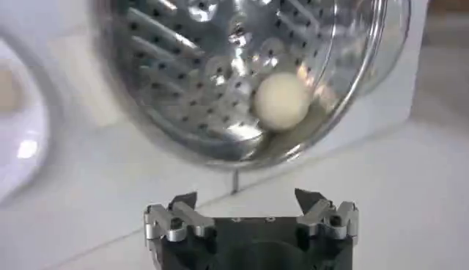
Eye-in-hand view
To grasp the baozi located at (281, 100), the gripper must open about 7.0cm.
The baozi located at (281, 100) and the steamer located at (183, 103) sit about 12.1cm from each other.
